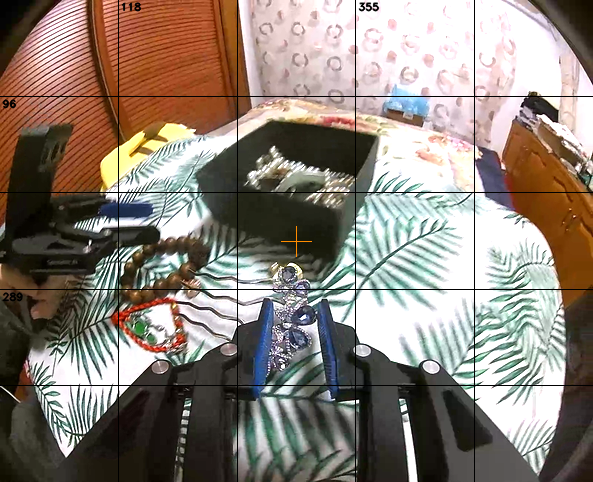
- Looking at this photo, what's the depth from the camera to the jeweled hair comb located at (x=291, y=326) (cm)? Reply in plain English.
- Looking through the camera, the jeweled hair comb located at (x=291, y=326) is about 12.1cm away.
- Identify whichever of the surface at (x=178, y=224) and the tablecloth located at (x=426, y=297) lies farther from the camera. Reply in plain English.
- Of the pair the surface at (x=178, y=224) and the tablecloth located at (x=426, y=297), the one farther out is the surface at (x=178, y=224).
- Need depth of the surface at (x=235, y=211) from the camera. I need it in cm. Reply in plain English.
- Along the camera's viewing axis, the surface at (x=235, y=211) is 18.3cm out.
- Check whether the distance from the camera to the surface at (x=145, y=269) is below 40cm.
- Yes.
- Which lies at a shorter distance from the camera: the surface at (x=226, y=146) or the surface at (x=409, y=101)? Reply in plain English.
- When the surface at (x=226, y=146) and the surface at (x=409, y=101) are compared by distance to the camera, the closer is the surface at (x=226, y=146).
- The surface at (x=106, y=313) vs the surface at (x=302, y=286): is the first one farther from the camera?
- Yes.
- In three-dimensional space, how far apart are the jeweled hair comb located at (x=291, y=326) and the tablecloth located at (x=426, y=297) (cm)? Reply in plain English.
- Straight-line distance, the jeweled hair comb located at (x=291, y=326) to the tablecloth located at (x=426, y=297): 10.5cm.
